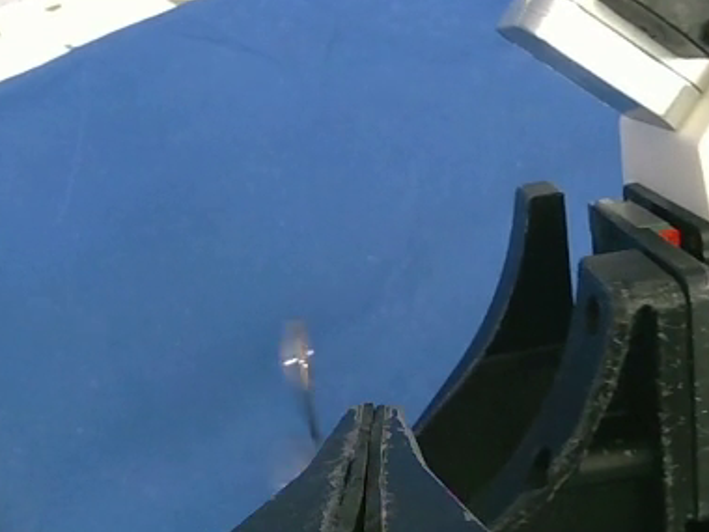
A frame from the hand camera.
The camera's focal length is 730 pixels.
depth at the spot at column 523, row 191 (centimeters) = 20
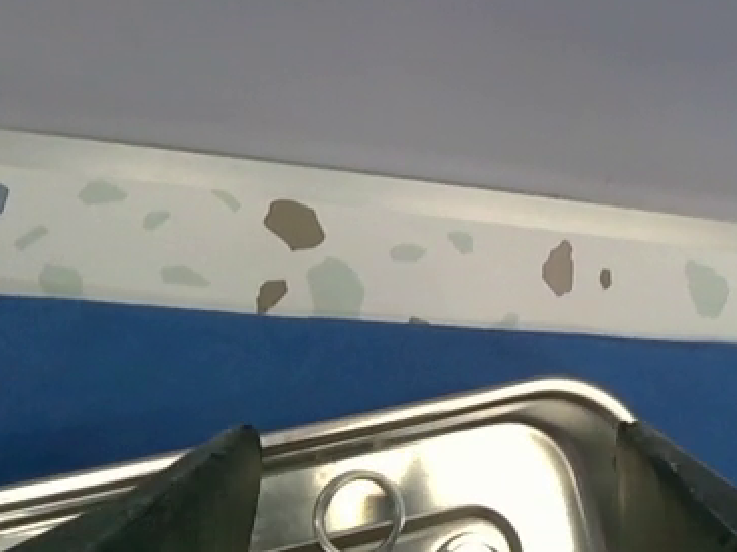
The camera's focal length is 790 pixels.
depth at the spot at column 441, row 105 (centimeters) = 26
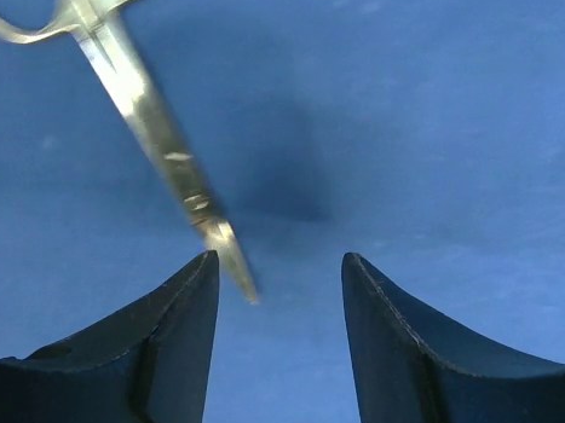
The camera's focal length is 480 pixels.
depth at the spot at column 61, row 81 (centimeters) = 14
